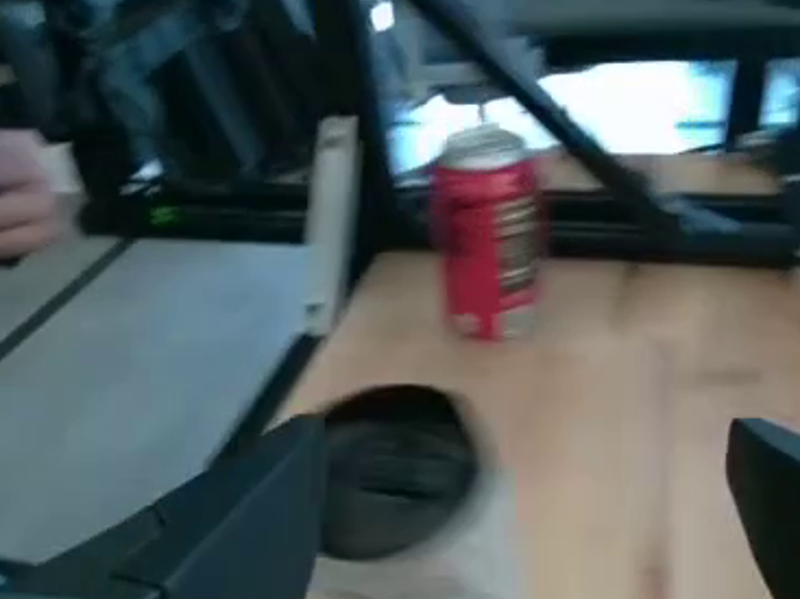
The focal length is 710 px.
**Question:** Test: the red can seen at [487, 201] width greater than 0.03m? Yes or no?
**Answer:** yes

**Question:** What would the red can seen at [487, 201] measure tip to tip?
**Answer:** 0.127m

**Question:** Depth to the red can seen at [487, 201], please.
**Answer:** 0.384m

